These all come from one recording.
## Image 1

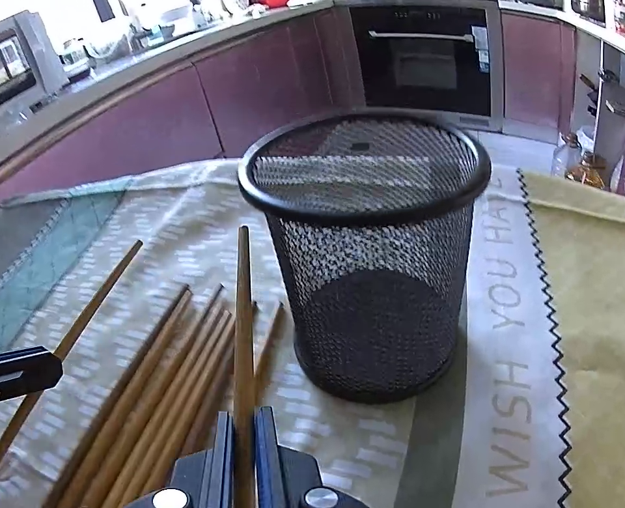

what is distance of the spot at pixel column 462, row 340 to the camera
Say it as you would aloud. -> eighteen centimetres
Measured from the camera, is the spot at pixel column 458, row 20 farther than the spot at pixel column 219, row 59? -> yes
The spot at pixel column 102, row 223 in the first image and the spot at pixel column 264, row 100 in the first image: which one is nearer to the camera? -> the spot at pixel column 102, row 223 in the first image
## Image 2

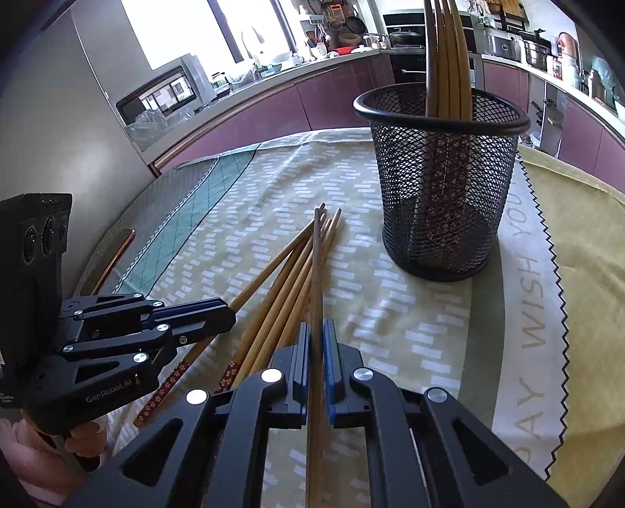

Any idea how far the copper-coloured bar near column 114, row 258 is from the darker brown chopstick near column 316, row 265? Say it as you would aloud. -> thirty-five centimetres
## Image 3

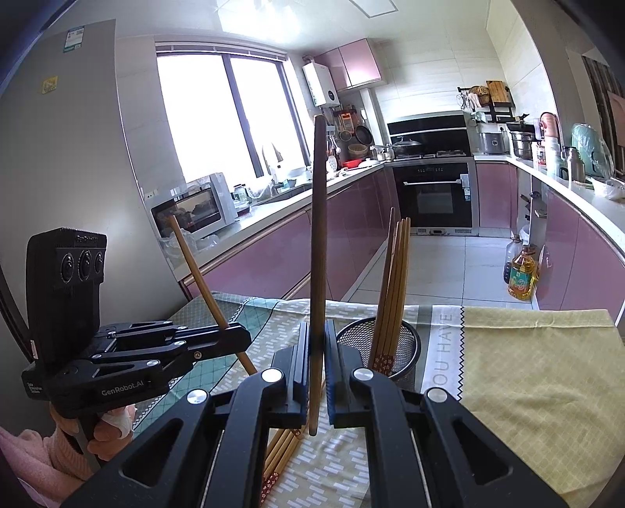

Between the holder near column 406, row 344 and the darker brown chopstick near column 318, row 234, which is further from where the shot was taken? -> the holder
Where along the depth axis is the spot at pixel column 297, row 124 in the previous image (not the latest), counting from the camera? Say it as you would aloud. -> ninety-three centimetres
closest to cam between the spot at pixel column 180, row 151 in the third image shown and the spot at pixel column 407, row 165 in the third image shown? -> the spot at pixel column 180, row 151 in the third image shown
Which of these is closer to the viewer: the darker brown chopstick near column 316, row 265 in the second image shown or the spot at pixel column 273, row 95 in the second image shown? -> the darker brown chopstick near column 316, row 265 in the second image shown
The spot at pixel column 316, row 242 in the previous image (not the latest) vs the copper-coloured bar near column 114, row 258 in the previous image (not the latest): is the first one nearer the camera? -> yes
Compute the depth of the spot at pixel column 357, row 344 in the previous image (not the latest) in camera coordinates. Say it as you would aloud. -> twelve centimetres
